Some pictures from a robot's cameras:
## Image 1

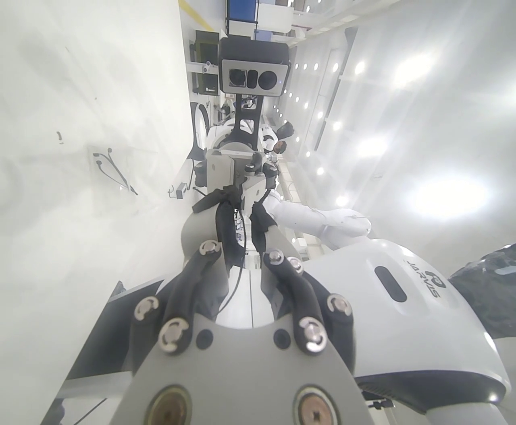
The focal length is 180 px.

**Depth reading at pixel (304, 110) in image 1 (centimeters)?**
593.8cm.

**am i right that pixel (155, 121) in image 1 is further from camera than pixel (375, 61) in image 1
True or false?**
False.

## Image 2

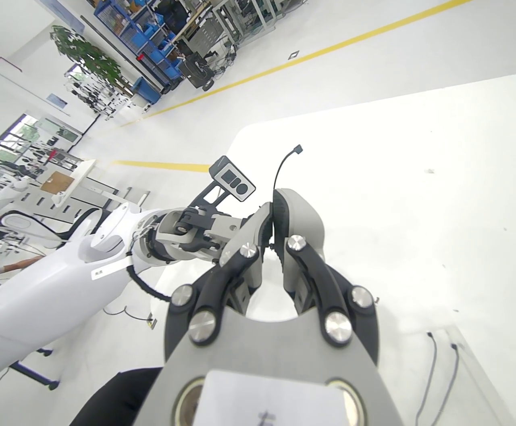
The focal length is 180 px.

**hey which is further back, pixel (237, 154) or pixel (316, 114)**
Pixel (237, 154).

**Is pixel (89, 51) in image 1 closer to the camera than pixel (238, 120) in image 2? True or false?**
True.

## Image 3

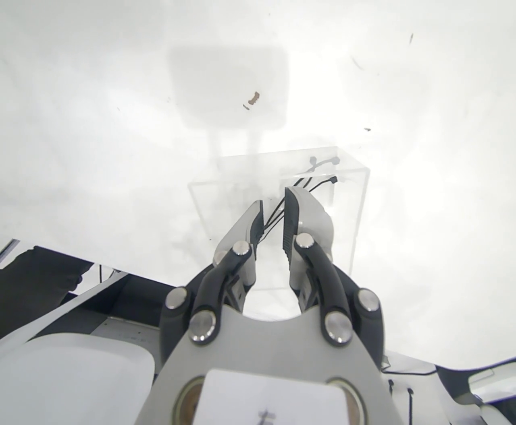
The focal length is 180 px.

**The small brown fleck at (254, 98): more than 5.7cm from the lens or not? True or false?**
True.

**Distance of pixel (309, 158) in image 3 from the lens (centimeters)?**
12.8cm.

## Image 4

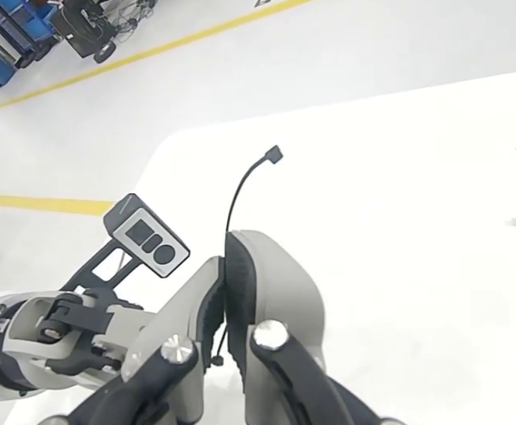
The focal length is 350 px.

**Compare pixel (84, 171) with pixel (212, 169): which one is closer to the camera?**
Pixel (212, 169).

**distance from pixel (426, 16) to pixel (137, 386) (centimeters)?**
191.5cm.

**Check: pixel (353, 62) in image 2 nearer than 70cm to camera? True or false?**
False.

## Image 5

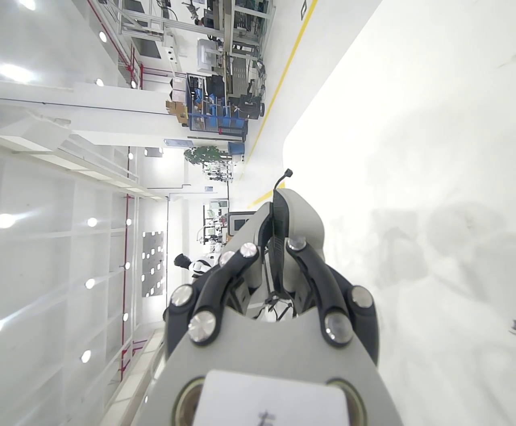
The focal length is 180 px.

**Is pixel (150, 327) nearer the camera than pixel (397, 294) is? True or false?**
False.

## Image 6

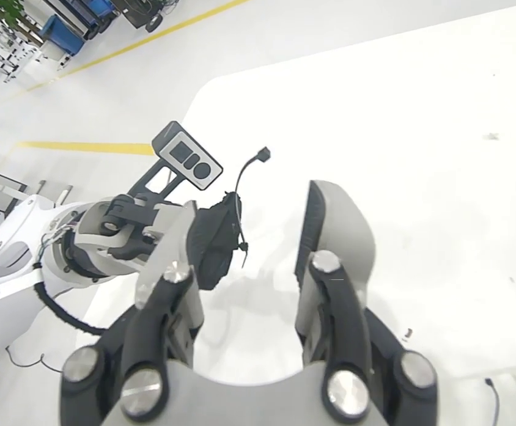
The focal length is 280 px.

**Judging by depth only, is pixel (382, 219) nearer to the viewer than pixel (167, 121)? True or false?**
True.

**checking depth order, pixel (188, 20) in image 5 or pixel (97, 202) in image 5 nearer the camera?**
Pixel (188, 20) in image 5.

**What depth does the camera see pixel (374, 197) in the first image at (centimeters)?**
419.6cm.

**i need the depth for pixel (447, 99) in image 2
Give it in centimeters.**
32.1cm.

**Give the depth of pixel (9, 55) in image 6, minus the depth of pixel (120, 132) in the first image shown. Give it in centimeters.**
428.7cm.

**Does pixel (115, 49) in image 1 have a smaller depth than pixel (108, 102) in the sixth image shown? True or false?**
True.

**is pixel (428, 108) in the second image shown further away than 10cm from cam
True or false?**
True.

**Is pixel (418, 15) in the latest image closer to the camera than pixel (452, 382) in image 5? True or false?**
False.

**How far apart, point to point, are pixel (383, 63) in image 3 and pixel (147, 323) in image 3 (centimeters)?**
65.4cm.

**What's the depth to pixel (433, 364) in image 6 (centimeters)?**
23.0cm.

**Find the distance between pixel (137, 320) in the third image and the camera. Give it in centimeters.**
45.0cm.

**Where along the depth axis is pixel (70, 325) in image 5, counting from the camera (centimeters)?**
382.1cm.

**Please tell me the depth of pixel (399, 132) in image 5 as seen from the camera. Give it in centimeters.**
22.6cm.

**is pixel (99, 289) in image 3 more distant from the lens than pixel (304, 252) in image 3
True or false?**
True.

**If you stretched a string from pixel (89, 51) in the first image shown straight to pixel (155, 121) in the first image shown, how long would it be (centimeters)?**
16.4cm.

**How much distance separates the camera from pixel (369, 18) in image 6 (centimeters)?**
139.2cm.

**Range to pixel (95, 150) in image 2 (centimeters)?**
470.3cm.

